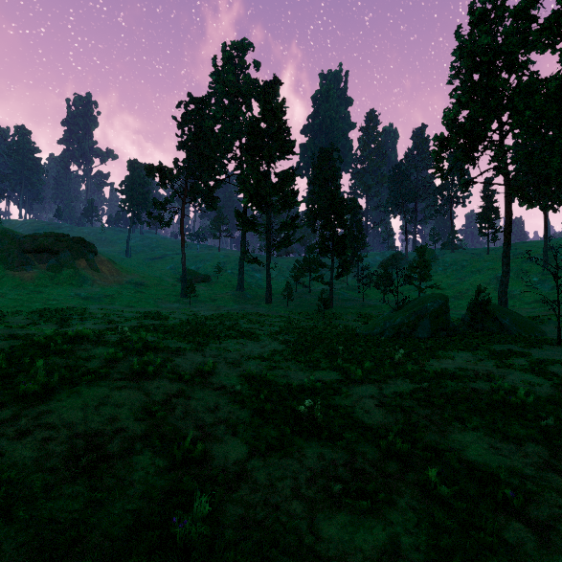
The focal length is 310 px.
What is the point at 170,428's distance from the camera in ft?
21.6

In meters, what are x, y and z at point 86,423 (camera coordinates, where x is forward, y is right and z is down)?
(5.76, -3.70, 2.72)

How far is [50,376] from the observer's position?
23.9ft

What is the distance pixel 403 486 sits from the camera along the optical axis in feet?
17.2

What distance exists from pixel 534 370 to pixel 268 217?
37512mm

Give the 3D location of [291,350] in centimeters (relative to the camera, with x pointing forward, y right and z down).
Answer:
(1766, 62, 408)

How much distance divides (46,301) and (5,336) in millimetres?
26020

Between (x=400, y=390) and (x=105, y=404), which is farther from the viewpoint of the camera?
(x=400, y=390)

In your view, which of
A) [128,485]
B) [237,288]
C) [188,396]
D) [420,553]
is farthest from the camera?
[237,288]

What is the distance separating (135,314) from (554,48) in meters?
40.7

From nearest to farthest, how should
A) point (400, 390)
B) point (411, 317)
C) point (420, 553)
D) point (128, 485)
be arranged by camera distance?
1. point (420, 553)
2. point (128, 485)
3. point (400, 390)
4. point (411, 317)

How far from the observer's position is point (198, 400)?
8510 mm

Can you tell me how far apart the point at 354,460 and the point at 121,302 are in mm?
39453

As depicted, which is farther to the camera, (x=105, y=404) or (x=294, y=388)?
(x=294, y=388)

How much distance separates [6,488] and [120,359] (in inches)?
201

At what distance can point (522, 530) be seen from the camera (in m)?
4.28

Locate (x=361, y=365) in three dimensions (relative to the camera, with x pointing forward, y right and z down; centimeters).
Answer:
(1405, 373, 392)

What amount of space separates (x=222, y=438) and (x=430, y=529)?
430cm

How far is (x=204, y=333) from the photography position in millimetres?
22096

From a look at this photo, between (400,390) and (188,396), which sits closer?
(188,396)

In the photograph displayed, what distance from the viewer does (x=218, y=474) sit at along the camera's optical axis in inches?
217

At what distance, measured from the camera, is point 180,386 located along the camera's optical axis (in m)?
8.86

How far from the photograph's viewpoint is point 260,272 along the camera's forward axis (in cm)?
7464
